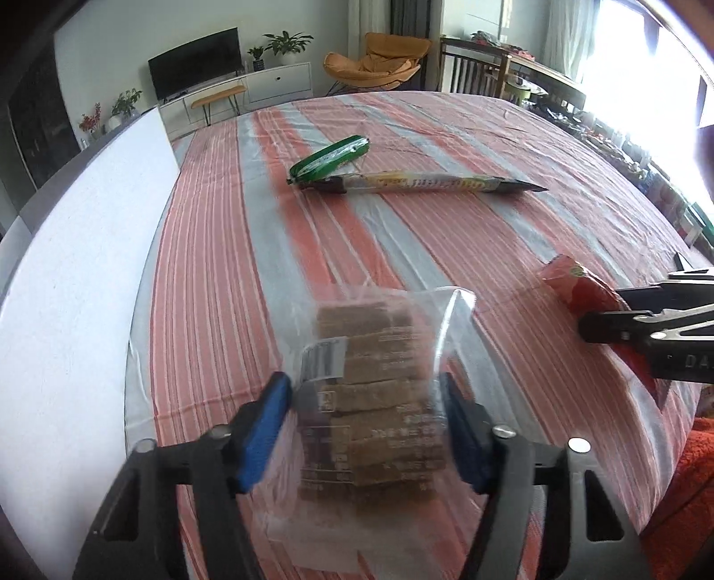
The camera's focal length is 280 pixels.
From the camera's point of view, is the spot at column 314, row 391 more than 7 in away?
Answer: no
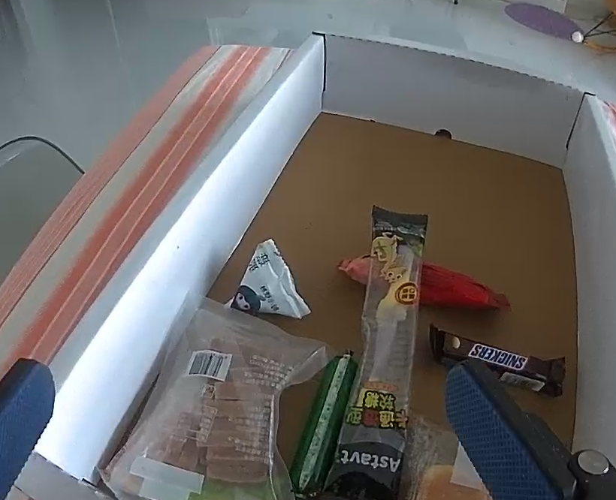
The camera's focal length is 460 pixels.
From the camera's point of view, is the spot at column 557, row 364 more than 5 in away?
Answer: yes
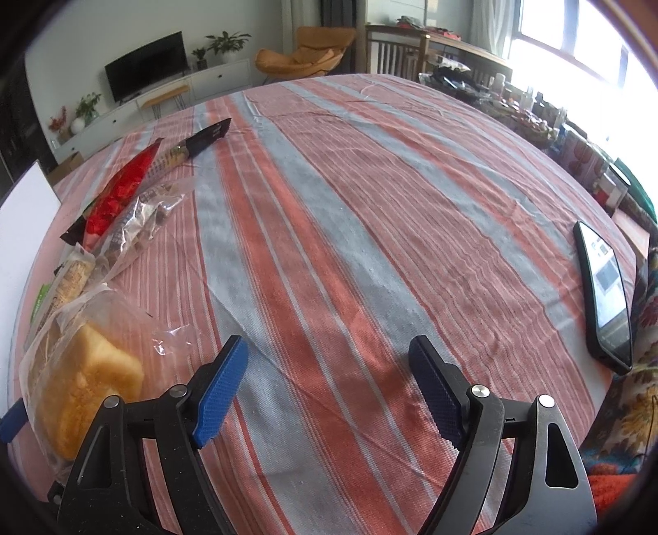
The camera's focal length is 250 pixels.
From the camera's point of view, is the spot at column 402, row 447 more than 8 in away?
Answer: no
